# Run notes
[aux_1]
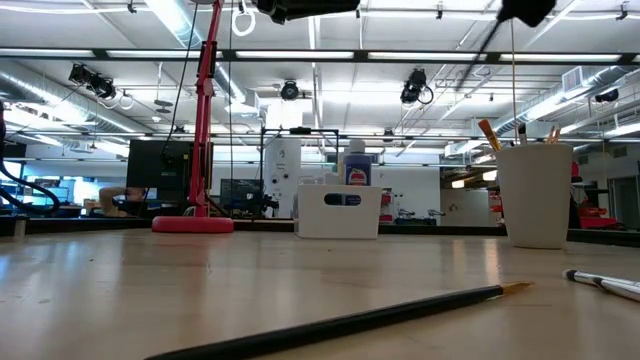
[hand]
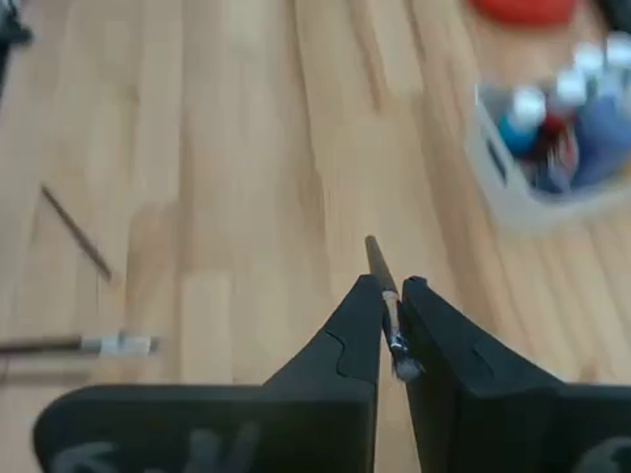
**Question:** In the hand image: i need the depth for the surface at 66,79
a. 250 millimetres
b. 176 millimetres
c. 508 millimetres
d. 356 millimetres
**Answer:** c.

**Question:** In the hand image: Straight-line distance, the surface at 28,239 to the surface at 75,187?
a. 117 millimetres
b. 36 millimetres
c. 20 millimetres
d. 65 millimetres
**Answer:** d.

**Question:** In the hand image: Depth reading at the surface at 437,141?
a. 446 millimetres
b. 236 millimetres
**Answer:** a.

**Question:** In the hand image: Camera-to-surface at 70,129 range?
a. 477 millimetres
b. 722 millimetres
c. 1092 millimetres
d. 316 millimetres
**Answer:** a.

